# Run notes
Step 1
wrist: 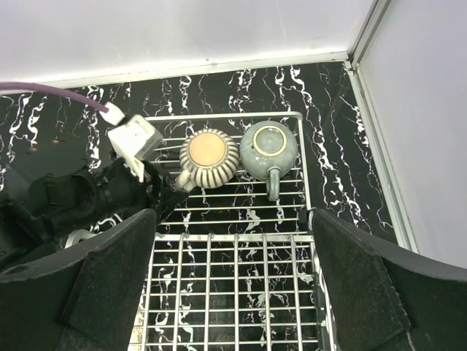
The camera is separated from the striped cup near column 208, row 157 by 45.5 centimetres.
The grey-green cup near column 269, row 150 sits 44.7 centimetres from the camera.
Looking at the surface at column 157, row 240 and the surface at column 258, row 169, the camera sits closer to the surface at column 258, row 169.
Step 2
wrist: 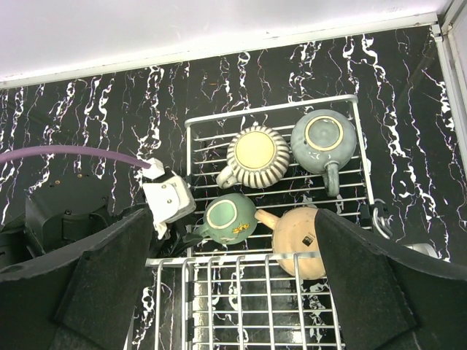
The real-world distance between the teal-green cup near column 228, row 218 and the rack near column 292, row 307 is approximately 19.5 centimetres.
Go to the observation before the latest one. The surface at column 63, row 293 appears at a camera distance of 7.0 centimetres.
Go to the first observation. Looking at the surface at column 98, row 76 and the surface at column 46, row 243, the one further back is the surface at column 98, row 76.
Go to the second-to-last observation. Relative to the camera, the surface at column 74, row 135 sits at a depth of 62.2 centimetres.
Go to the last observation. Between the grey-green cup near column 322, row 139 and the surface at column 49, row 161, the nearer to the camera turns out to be the grey-green cup near column 322, row 139.
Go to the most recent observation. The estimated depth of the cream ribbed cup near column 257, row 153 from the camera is 43.5 centimetres.
